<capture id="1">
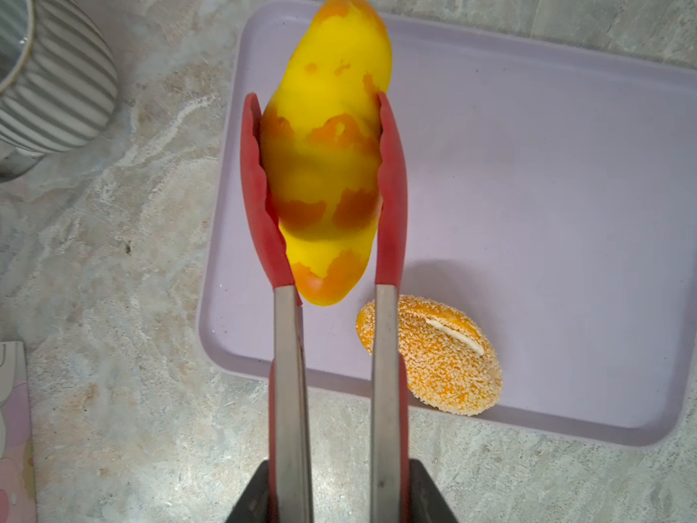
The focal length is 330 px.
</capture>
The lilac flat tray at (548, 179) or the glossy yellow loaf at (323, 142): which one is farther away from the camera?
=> lilac flat tray
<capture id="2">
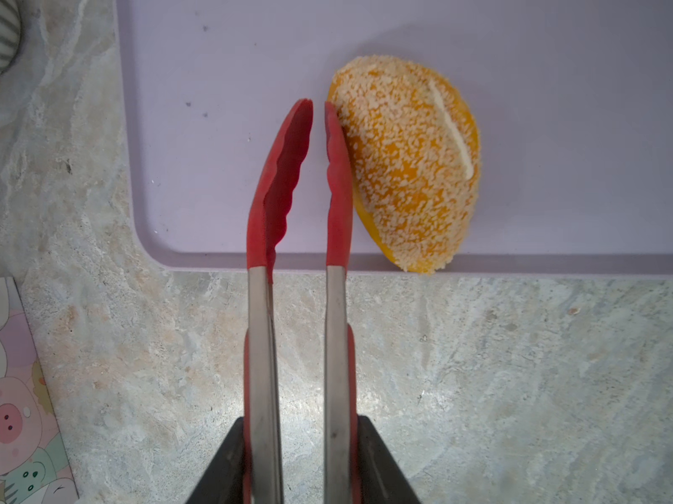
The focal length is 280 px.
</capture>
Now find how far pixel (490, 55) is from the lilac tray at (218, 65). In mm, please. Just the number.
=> 164
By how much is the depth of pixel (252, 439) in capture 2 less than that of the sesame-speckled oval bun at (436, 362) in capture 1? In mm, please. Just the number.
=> 131
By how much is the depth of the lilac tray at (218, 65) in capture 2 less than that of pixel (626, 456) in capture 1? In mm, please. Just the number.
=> 73
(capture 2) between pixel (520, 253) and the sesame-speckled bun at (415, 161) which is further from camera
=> pixel (520, 253)
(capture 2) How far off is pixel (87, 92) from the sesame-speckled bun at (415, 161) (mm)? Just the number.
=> 245
